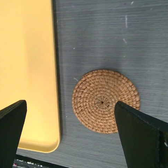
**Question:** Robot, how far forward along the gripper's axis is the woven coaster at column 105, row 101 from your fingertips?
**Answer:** ~5.4 centimetres

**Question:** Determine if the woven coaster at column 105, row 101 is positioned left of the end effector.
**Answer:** no

